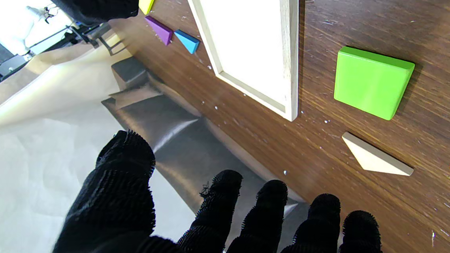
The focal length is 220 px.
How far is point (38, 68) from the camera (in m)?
1.049
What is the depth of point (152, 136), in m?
0.716
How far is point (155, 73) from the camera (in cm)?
89.4
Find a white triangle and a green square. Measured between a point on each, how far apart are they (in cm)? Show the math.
White triangle: at (375, 160), depth ~ 21.7 cm
Green square: at (373, 75), depth ~ 15.4 cm
Offset across the image ~ 7.9 cm
Depth offset = 21.7 - 15.4 = 6.3 cm
Distance = sqrt(offset across the image**2 + depth offset**2) = sqrt(7.9**2 + 6.3**2) = 10.1 cm
